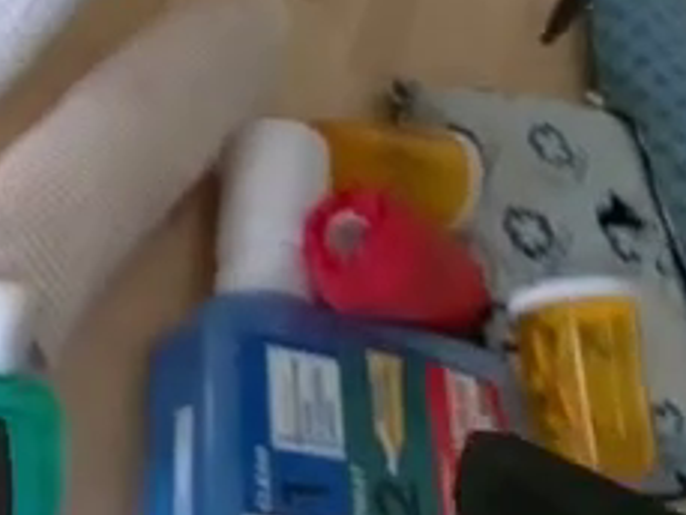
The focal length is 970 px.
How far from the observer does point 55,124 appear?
28.9 cm

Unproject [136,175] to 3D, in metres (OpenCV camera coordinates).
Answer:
(-0.064, -0.026, 0.297)

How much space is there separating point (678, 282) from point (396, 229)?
0.170m

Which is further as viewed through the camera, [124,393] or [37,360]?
[124,393]

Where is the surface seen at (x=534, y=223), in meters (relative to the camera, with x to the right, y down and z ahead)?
(0.075, -0.014, 0.420)

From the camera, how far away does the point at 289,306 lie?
0.315m

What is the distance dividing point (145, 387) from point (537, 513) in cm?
24.1

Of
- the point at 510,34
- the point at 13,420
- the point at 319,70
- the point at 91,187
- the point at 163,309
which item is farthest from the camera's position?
the point at 510,34

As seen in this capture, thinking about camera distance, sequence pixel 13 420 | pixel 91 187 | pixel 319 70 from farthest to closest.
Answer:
pixel 319 70 → pixel 91 187 → pixel 13 420

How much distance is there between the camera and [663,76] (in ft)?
1.798

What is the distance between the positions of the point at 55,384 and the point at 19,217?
2.47 inches

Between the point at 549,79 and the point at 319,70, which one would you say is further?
the point at 549,79

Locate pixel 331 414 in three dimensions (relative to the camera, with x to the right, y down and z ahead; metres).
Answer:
(-0.005, 0.049, 0.305)

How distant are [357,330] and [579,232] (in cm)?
14.2

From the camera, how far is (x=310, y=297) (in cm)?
32.4

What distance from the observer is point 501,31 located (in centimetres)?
54.4

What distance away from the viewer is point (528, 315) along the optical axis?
1.244 ft

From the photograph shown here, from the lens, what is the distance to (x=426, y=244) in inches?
13.78

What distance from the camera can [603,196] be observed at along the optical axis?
448mm

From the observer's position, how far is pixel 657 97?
537 mm

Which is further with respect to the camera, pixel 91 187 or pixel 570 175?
pixel 570 175

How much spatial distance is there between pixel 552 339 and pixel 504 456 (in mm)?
279

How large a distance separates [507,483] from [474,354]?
0.858 ft
